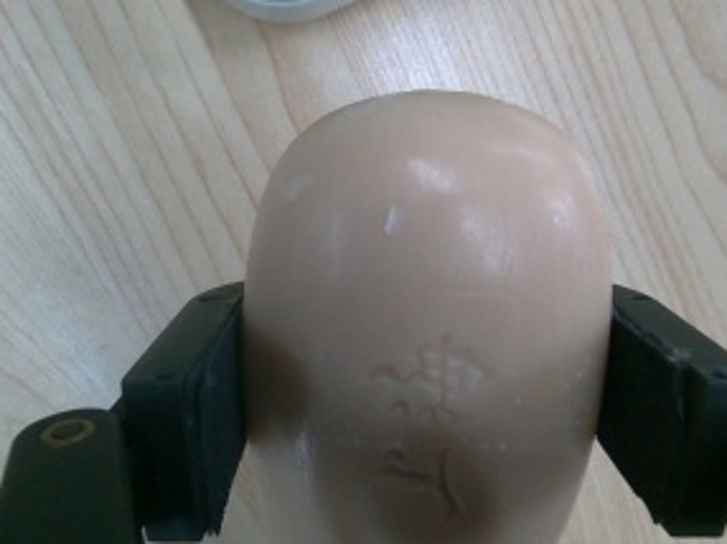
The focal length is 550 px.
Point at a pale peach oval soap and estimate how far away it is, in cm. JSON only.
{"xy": [428, 283], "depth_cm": 7.3}
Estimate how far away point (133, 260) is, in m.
0.149
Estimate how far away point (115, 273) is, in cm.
15.0
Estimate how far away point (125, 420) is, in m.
0.069
